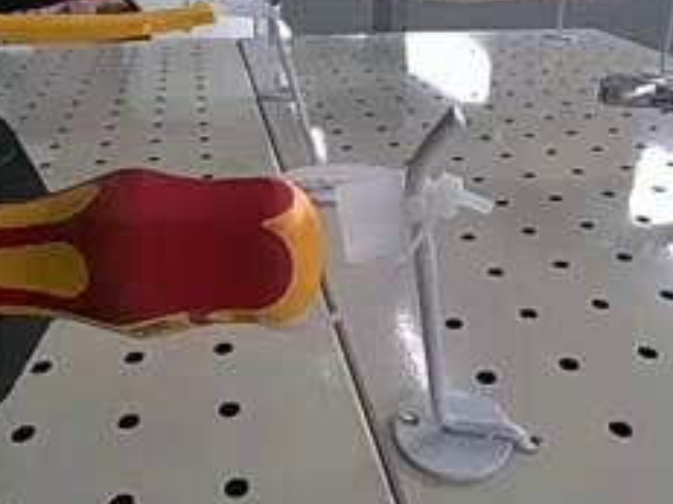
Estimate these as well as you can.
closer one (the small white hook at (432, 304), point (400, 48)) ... the small white hook at (432, 304)
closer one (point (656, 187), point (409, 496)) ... point (409, 496)
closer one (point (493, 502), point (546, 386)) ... point (493, 502)
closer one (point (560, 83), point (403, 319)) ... point (403, 319)
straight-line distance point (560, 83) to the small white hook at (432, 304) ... 42 centimeters
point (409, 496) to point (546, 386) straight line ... 6 centimeters
